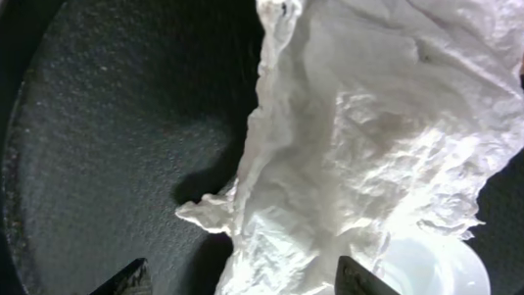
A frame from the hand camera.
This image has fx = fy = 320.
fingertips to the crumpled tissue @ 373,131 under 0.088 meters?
Yes.
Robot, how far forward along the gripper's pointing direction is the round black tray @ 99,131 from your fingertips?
About 50 millimeters.
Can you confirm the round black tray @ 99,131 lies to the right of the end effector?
No.
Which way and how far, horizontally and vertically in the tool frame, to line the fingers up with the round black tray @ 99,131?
Left by 58 millimeters, up by 27 millimeters.
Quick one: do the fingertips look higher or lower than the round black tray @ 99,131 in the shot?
Lower.
